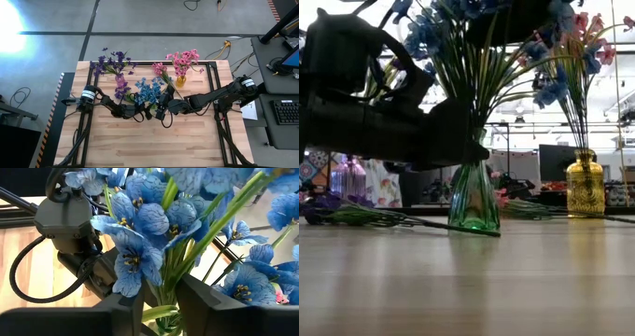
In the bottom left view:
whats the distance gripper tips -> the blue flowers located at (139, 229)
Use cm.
I'd put it at 4.2 cm.
